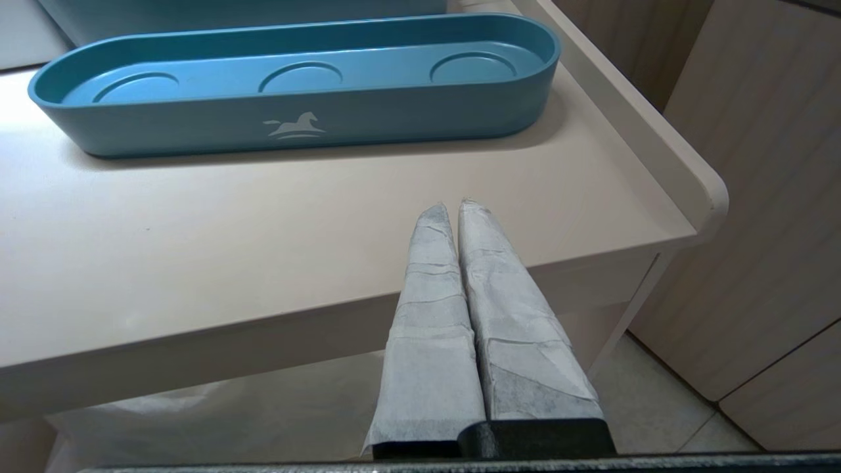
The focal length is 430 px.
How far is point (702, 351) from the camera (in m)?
0.846
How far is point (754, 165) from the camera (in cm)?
59.8
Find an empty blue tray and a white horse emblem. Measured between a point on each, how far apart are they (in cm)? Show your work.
Empty blue tray: at (198, 125), depth ~ 29.9 cm
White horse emblem: at (295, 129), depth ~ 30.1 cm
Gap across the image ~ 6.9 cm
Depth gap = 30.1 - 29.9 = 0.2 cm
Distance = sqrt(gap across the image**2 + depth gap**2) = sqrt(6.9**2 + 0.2**2) = 6.9 cm
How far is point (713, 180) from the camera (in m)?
0.236
